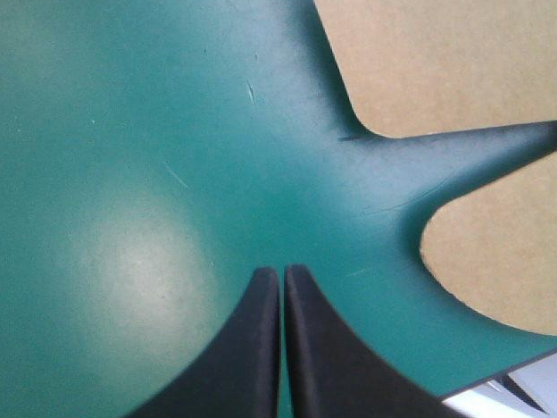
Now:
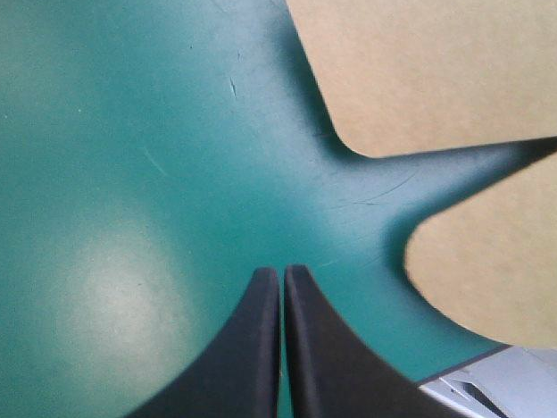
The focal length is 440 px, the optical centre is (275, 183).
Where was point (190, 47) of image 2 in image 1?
[204, 50]
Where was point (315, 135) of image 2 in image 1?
[340, 139]
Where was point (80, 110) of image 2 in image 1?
[92, 121]
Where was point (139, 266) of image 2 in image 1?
[161, 282]
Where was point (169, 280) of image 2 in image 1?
[192, 295]
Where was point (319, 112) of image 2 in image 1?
[343, 115]
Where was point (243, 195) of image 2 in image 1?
[265, 205]
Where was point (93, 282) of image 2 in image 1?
[114, 299]
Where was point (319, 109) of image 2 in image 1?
[343, 111]
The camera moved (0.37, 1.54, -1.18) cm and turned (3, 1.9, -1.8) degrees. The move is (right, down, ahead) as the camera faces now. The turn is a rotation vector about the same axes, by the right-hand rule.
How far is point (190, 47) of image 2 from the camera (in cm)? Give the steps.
Same point in image 1: (204, 50)
Lens distortion: small
Without the rotation = (204, 50) rotated by (-3, -1.9, 1.8) degrees = (194, 72)
Parallax in y = 72 - 47 = 25 px
Pixels from centre = 72 - 183 = -111 px
Depth = (focal length * move down - pixels from centre * move ahead) / parallax = (440 * 1.54 - (-111) * (-1.18)) / 25 = (677.6 - 130.98) / 25 = 546.62 / 25 = 21.9 cm
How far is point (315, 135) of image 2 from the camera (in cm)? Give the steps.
Same point in image 1: (340, 139)
Lens distortion: small
Without the rotation = (340, 139) rotated by (-3, -1.9, 1.8) degrees = (326, 164)
Parallax in y = 164 - 135 = 29 px
Pixels from centre = 164 - 183 = -19 px
Depth = (focal length * move down - pixels from centre * move ahead) / parallax = (440 * 1.54 - (-19) * (-1.18)) / 29 = (677.6 - 22.42) / 29 = 655.18 / 29 = 22.6 cm
